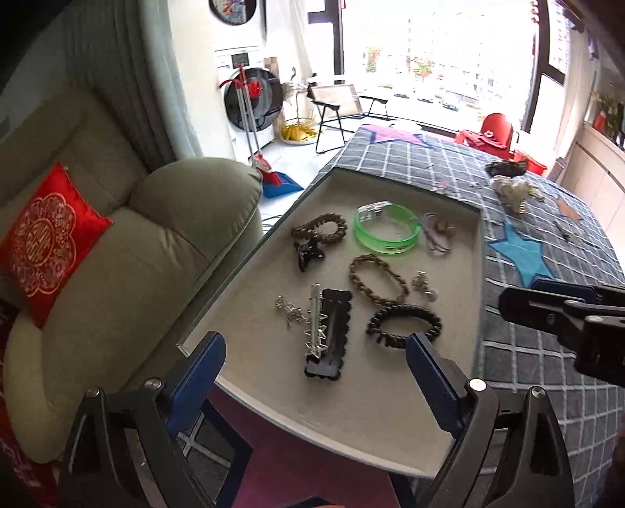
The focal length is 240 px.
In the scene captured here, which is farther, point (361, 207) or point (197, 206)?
point (197, 206)

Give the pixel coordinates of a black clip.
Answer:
[331,331]

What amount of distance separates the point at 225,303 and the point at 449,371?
18.0 cm

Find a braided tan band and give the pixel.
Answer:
(377, 278)

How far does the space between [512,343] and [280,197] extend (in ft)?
4.285

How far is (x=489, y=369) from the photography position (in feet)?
0.524

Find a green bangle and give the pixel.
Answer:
(387, 231)

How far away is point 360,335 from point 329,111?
4.977 feet

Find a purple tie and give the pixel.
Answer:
[440, 234]

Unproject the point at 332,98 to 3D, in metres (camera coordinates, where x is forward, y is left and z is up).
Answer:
(1.387, -0.120, 1.181)

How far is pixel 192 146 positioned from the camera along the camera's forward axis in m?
0.718

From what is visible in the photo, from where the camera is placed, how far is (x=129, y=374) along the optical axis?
356mm

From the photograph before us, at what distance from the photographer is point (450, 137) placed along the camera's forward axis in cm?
160.0

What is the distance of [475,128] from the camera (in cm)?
154.3

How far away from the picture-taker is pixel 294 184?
4.369 ft

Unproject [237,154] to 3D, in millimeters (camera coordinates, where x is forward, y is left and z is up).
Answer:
(1373, 496, 725)

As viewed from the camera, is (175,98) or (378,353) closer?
(378,353)

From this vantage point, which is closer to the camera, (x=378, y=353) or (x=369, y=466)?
(x=369, y=466)

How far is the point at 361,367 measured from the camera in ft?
0.580

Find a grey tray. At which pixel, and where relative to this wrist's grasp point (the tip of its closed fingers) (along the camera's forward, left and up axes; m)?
[391,414], offset (0.020, -0.057, -0.075)

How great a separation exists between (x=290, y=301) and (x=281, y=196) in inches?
47.49

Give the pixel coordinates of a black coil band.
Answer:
(403, 324)

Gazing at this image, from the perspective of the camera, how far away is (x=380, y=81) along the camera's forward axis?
159.0cm
